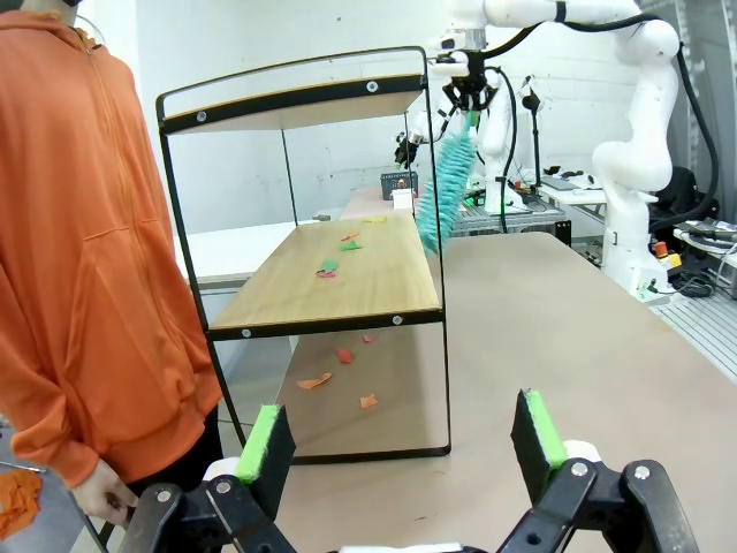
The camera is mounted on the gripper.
1. What's the camera depth reading for the point at [83, 245] (metres)? Leave out the unit.
0.401
2. Estimate depth: the point at [199, 142]. (Unit: metres) Leave out the unit.
2.323
3. Depth reading at the shelf at [335, 271] (metres)? Leave out the unit.
0.444
4. whats closer to the camera the point at [688, 375] or the point at [173, 42]
point at [688, 375]
